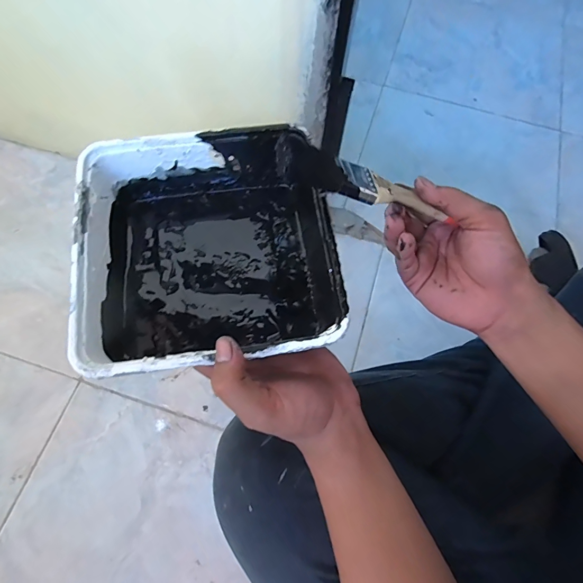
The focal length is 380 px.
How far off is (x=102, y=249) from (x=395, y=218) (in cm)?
24.0

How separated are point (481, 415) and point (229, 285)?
35.7cm

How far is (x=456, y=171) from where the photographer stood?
0.75 meters

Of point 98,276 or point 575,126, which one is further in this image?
point 575,126

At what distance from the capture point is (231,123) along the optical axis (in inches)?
21.73

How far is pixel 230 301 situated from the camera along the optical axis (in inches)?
13.28

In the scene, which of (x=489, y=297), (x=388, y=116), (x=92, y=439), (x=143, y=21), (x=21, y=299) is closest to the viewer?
(x=489, y=297)

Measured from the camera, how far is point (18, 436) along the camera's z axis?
0.54m

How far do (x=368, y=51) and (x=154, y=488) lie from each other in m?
0.99

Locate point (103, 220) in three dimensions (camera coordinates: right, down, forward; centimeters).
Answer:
(-16.3, -6.2, 32.9)

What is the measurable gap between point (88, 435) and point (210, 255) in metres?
0.38

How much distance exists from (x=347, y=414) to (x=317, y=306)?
0.324 ft

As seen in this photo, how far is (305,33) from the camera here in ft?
1.32

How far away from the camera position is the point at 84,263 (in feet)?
0.95

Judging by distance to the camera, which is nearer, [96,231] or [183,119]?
[96,231]

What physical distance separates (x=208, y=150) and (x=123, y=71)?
0.34 m

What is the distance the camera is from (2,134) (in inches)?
29.05

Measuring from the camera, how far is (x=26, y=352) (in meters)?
0.59

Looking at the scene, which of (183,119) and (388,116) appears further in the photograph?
(388,116)

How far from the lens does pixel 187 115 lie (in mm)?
568

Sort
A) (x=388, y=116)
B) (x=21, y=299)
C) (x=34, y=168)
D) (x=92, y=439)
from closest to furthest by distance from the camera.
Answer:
(x=92, y=439)
(x=21, y=299)
(x=34, y=168)
(x=388, y=116)

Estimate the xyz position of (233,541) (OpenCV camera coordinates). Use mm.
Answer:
(-54, 230, 347)

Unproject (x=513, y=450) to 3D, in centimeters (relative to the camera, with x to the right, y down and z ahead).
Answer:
(26.0, 18.6, 44.1)
